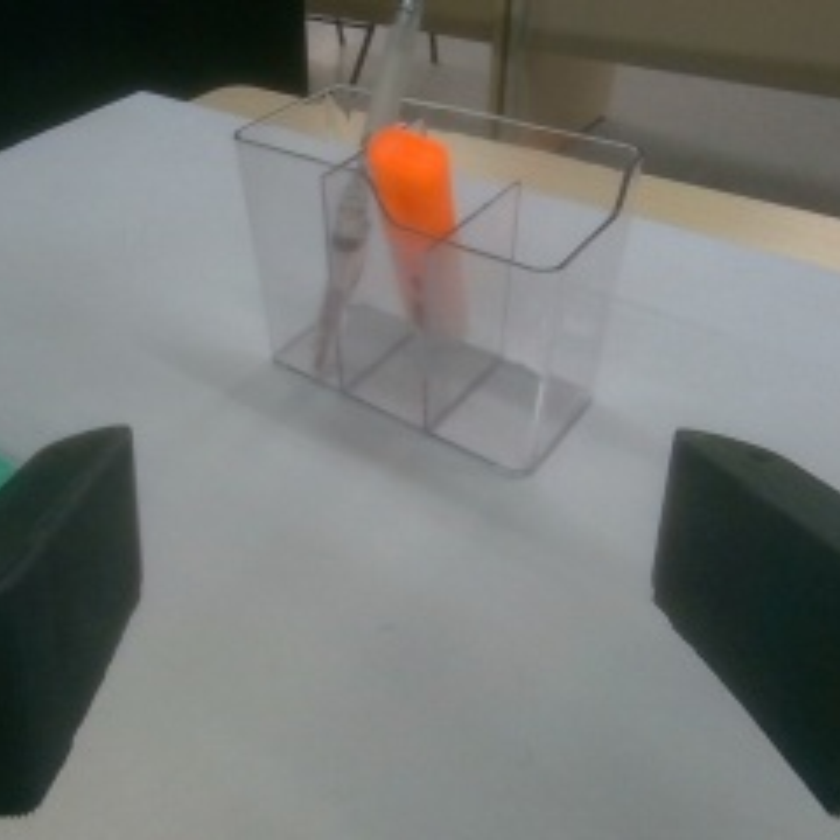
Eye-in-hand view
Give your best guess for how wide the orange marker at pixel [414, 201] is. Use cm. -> 2 cm
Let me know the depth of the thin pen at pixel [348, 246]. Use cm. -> 26 cm
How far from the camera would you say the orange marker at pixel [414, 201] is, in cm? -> 23 cm
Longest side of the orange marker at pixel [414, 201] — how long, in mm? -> 65 mm
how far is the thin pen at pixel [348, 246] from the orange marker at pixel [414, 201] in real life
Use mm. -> 35 mm
